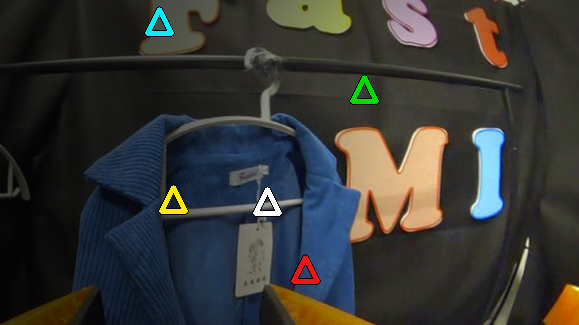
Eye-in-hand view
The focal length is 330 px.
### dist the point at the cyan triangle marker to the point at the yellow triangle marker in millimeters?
Approx. 664 mm

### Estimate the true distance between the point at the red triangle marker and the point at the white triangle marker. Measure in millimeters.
Approx. 102 mm

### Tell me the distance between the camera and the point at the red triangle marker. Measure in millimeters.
Approx. 352 mm

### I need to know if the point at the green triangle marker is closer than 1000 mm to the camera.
Yep

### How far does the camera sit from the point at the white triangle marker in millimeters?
Approx. 347 mm

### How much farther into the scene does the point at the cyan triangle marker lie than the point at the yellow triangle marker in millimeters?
Approx. 447 mm

